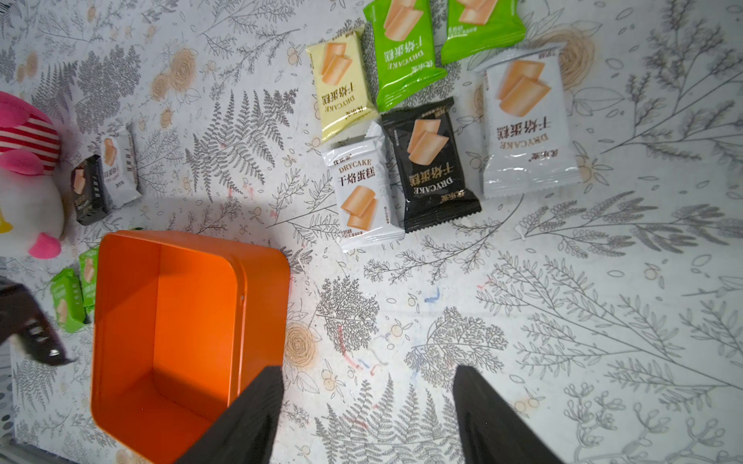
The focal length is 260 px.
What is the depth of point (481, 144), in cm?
18.8
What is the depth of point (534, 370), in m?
0.18
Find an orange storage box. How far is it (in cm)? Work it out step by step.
Location: (192, 306)
Opposite edges: (93, 341), (283, 356)
Span in the image = sqrt((283 - 93)^2 + (356 - 341)^2) = 191 px
Actual span ≈ 19.1 cm
Depth = focal length * actual span / span in the image = 260 * 19.1 / 191 = 26.0 cm
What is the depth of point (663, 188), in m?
0.15
